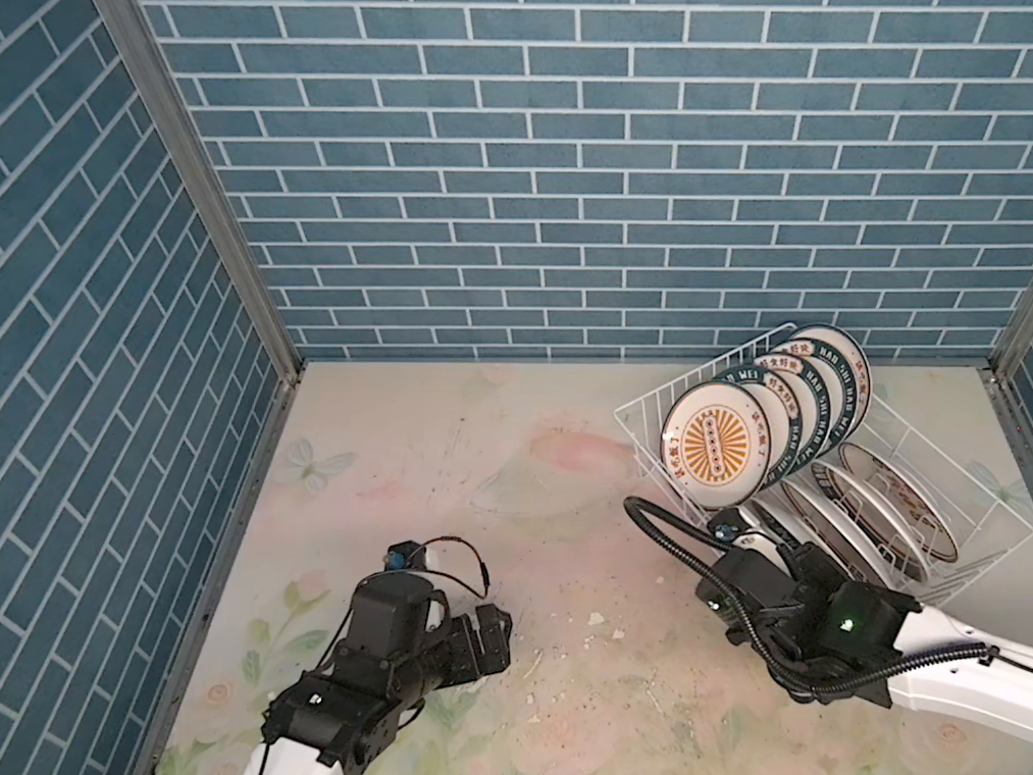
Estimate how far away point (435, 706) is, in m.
0.877
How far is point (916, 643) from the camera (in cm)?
53.5
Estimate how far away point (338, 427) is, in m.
1.147
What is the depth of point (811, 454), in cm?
102.5
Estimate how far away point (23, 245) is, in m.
0.709
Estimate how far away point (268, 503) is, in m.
1.064
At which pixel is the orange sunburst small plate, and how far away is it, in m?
(717, 441), 1.035 m
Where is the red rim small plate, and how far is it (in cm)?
(863, 390), 102.9 cm
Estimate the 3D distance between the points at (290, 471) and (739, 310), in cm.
72.2
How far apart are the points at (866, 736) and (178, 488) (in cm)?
90.2
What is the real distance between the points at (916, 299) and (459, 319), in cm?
72.5
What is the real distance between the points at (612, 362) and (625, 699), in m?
0.574
